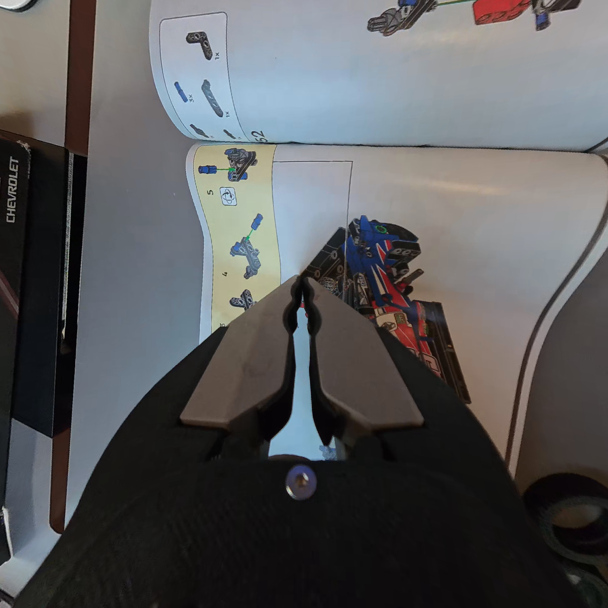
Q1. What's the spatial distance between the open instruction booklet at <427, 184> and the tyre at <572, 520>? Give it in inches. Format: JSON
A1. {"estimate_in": 8.1}

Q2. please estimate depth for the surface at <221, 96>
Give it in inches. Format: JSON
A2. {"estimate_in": 4.7}

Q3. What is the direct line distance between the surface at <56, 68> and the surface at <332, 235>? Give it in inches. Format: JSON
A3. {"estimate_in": 8.7}

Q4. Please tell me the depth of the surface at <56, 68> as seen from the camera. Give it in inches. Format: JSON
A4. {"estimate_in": 6.7}

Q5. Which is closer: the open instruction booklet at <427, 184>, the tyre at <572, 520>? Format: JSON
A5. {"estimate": "open instruction booklet"}

